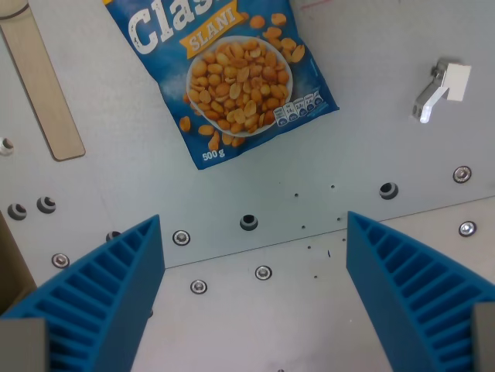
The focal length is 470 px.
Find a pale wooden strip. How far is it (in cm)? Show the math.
Position in the image: (42, 86)
Edge pixels: (23, 85), (54, 73)
Span in pixels = √((54 − 23)² + (85 − 73)²) = 33 px
Physical span ≈ 2.4 cm
Distance = focal length × physical span ÷ span in pixels = 470 × 2.4 ÷ 33 = 34.2 cm
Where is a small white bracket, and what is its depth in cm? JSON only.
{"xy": [441, 89], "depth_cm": 33.1}
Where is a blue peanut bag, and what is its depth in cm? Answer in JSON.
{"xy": [224, 77], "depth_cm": 32.3}
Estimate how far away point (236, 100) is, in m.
0.333
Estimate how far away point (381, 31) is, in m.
0.323
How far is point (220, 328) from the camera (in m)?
0.431
